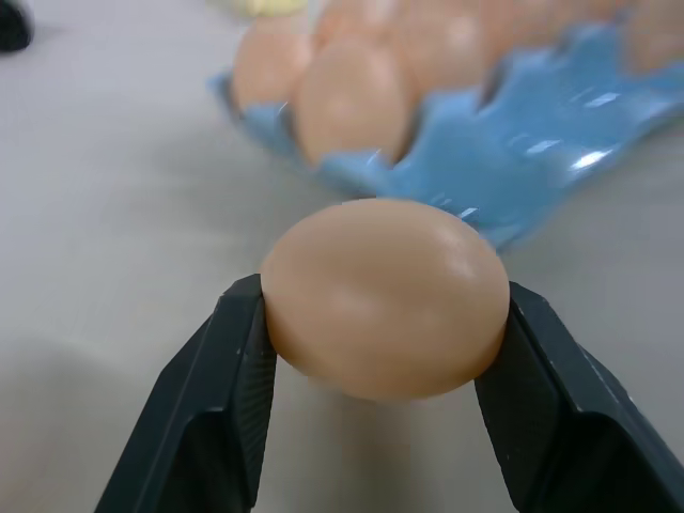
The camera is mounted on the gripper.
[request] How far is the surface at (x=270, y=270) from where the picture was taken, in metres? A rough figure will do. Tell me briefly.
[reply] The surface at (x=270, y=270) is at a depth of 0.08 metres.
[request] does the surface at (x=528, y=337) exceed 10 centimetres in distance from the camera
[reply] no
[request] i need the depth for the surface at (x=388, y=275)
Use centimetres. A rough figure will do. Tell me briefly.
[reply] From where the picture was taken, the surface at (x=388, y=275) is about 7 centimetres away.
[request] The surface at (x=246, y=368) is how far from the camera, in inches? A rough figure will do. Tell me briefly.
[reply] In camera coordinates, the surface at (x=246, y=368) has a depth of 3 inches.
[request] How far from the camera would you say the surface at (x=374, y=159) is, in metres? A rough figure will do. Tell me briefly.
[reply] The surface at (x=374, y=159) has a depth from the camera of 0.12 metres.
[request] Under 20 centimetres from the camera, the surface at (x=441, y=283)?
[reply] yes
